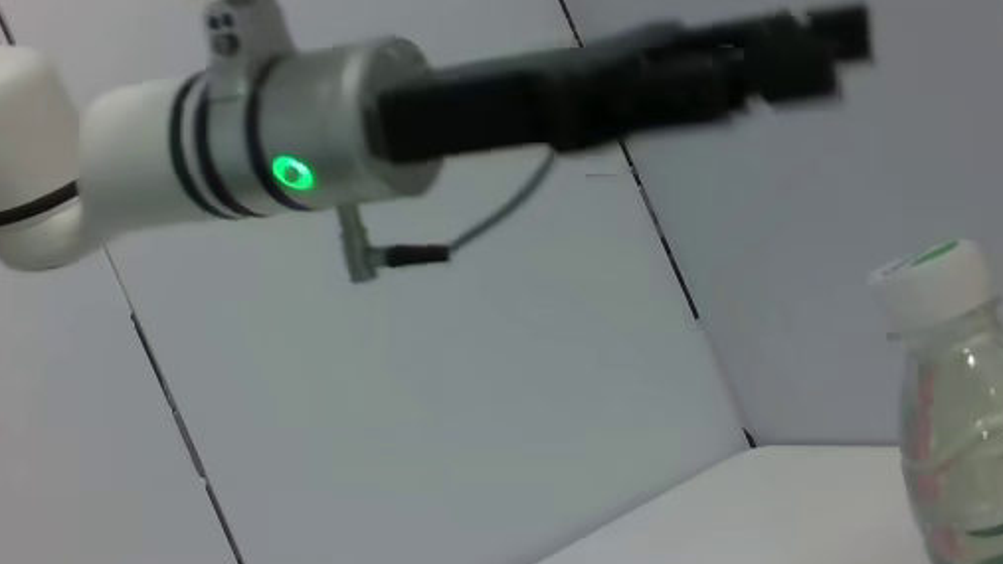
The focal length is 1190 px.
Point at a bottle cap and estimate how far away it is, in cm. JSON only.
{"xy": [940, 283], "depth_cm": 32.5}
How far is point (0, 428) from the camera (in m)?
0.807
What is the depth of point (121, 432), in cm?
82.9
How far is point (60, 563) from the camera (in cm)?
81.1
